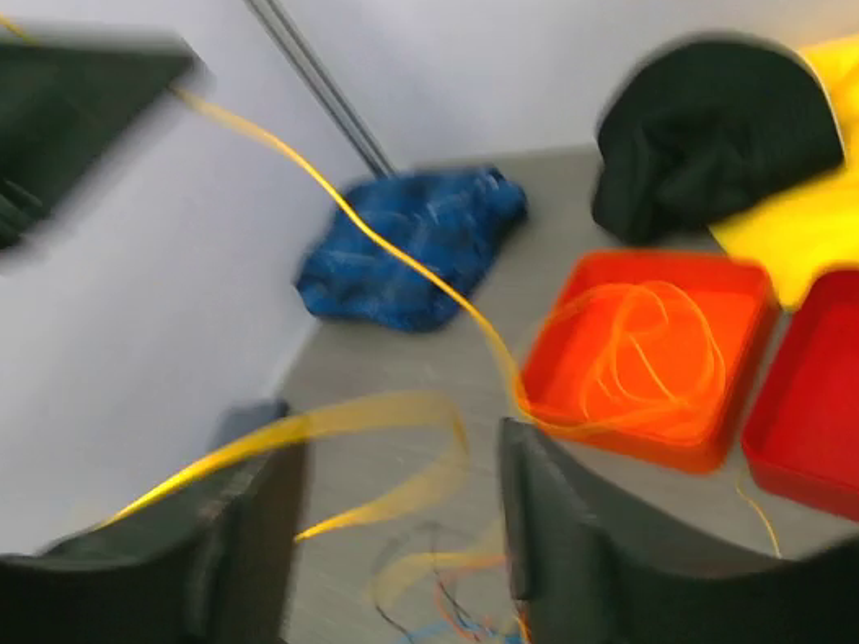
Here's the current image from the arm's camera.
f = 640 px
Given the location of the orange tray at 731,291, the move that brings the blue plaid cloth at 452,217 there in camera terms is 0.244 meters to the right, 0.125 meters down and 0.256 meters back.
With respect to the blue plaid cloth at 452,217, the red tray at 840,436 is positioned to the right in the frame.
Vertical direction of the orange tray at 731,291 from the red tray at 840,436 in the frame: up
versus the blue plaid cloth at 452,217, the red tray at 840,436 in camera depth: closer
